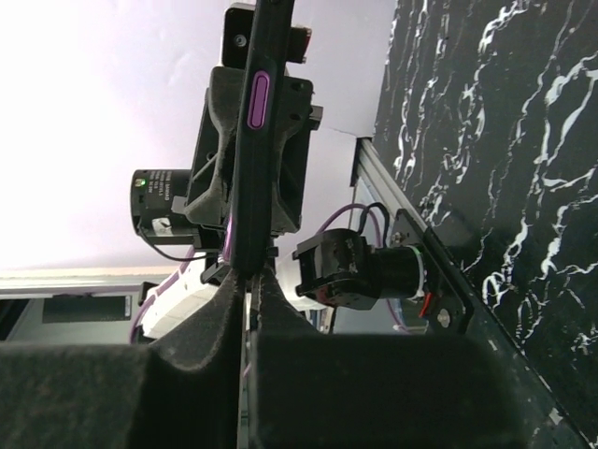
Query: Tell me if the spot at pixel 299,168 is nearer to the camera than 51 cm.
[A] No
[B] Yes
Result: B
Query: Find the distance between the spot at pixel 133,300 and the spot at pixel 84,225.
[A] 57 cm
[B] 27 cm
Result: B
Query: Tell me how far into the scene the spot at pixel 145,309 sits, measured from the camera.
[A] 19 cm
[B] 31 cm
[C] 51 cm
Result: C
Query: For the spot at pixel 133,300 and the spot at pixel 84,225, which is farther from the camera?
[A] the spot at pixel 84,225
[B] the spot at pixel 133,300
Result: B
Query: I need to know if the spot at pixel 402,84 is closer than 100 cm to the camera.
[A] No
[B] Yes
Result: B
Query: Measure the spot at pixel 145,309 to the spot at pixel 299,168, straight line.
[A] 26 cm
[B] 37 cm
Result: B
Query: So is the spot at pixel 206,33 further from the camera than 40 cm, would you say?
[A] Yes
[B] No
Result: A
Query: Give me the depth of the spot at pixel 129,76.
[A] 62 cm
[B] 129 cm
Result: A
